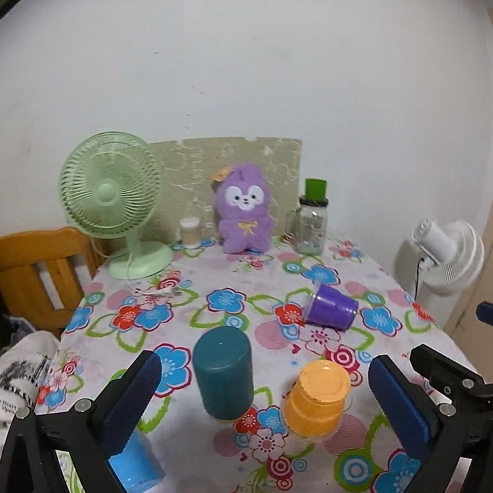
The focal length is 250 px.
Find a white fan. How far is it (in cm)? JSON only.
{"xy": [453, 248], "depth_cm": 65.0}
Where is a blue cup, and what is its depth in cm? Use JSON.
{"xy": [138, 469], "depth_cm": 16.1}
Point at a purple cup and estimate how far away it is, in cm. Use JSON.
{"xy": [329, 308], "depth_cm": 36.8}
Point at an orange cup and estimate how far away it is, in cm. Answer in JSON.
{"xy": [313, 407], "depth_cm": 21.1}
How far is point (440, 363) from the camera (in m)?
0.109
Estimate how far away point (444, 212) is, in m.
0.808
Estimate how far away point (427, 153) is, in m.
0.666
